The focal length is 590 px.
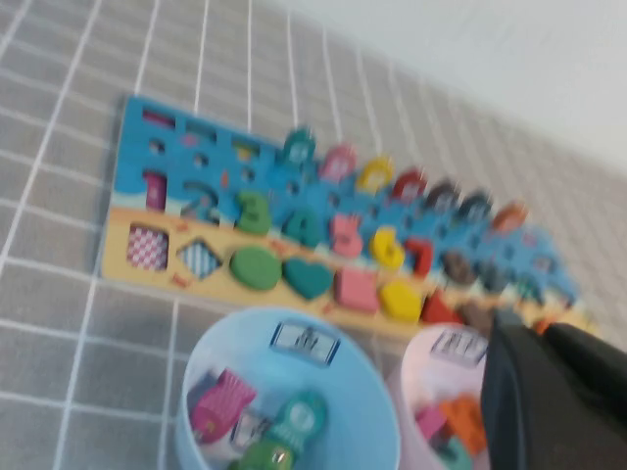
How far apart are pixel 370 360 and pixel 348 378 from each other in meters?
0.062

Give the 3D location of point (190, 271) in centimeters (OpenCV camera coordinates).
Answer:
(-7.7, 1.9, 36.8)

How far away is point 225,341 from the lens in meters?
0.318

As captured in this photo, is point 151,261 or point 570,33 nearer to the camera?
point 151,261

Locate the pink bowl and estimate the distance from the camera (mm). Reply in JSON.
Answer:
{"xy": [421, 366], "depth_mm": 400}

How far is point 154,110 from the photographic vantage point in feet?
1.479

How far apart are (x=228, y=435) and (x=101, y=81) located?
28.2 centimetres

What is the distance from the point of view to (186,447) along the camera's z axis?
0.874 feet

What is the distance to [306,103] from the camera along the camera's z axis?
1.889ft

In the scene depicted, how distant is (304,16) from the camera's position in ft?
2.295

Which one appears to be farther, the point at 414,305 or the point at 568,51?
the point at 568,51

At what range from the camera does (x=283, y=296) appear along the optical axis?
0.392 meters

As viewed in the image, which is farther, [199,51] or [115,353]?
[199,51]

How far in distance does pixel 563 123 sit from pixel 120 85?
0.625m

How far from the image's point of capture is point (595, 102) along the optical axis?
2.676 ft

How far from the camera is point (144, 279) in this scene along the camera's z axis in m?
0.349

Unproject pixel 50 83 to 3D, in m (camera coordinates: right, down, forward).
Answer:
(-0.185, -0.110, 0.420)

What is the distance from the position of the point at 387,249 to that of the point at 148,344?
0.690ft
